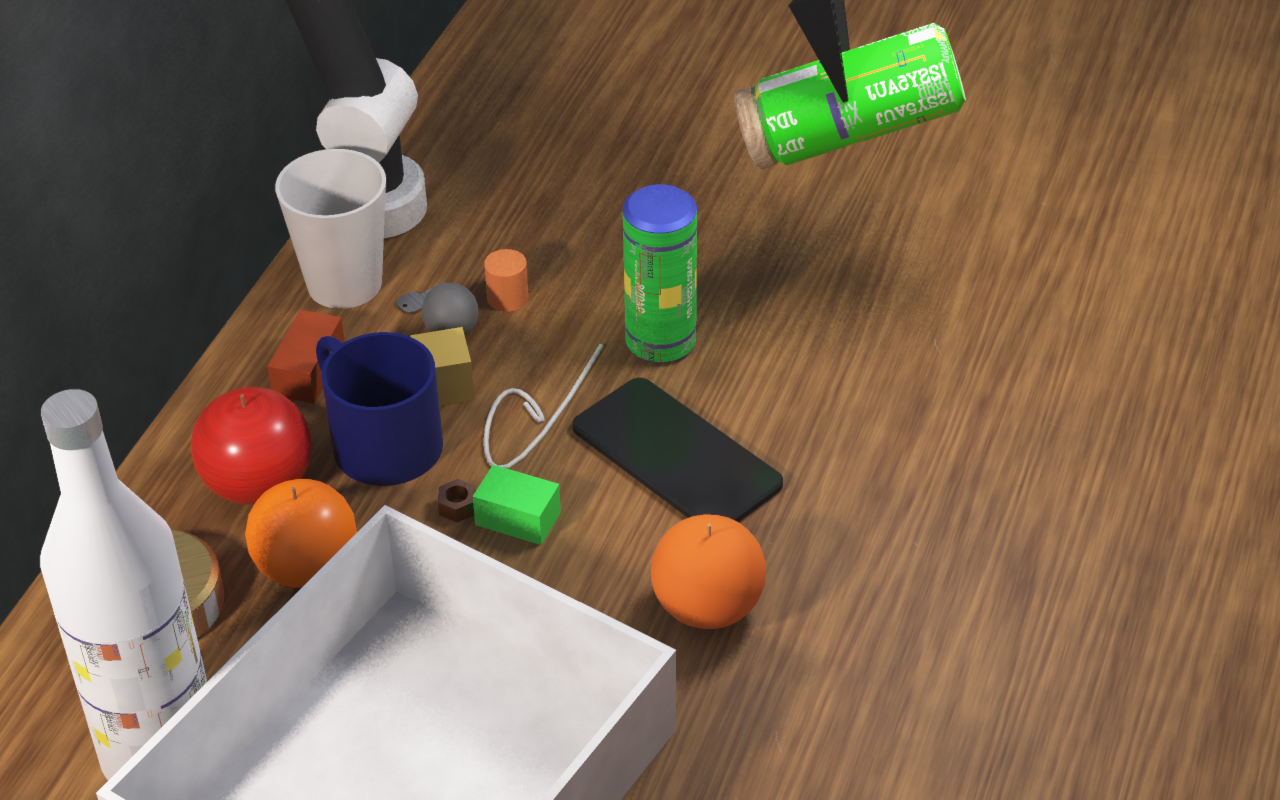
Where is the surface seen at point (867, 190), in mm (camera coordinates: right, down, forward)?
(185, -170, 1802)

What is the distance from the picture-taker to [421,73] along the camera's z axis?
1.93 metres

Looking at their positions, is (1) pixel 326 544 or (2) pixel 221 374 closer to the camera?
(1) pixel 326 544

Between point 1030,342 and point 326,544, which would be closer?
point 326,544

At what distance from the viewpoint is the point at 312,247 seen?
5.434ft

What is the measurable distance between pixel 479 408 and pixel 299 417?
0.15 m

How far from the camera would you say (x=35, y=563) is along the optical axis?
213.4cm

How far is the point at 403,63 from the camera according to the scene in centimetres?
269.4

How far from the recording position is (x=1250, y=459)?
1579 mm

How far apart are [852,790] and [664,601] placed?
175 mm

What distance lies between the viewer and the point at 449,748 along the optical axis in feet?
4.60

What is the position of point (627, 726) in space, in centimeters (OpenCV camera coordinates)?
(-0.8, 19.7, 133.7)

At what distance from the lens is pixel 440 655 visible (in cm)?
145.6

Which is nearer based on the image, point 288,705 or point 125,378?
point 288,705

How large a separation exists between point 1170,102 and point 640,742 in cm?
82.6

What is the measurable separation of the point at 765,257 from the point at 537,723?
0.49m

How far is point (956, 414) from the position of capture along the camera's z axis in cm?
161.5
